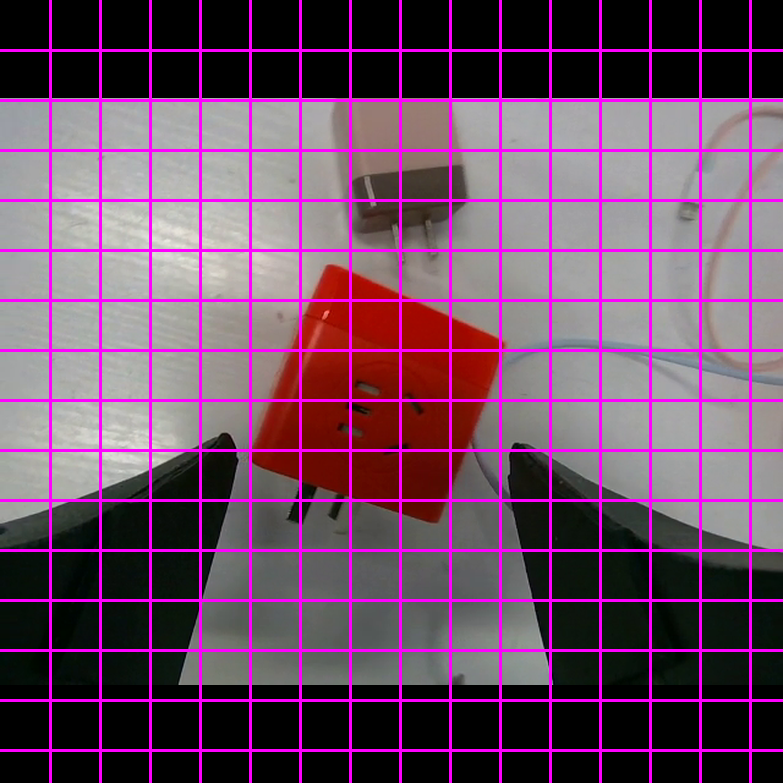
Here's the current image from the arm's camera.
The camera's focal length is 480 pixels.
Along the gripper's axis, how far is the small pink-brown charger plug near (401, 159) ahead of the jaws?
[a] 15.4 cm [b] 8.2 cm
b

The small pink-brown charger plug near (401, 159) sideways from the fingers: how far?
Right by 0.9 cm.

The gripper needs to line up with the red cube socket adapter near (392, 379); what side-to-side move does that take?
Right by 0.6 cm.

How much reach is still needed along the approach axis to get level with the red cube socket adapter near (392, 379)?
0.6 cm.

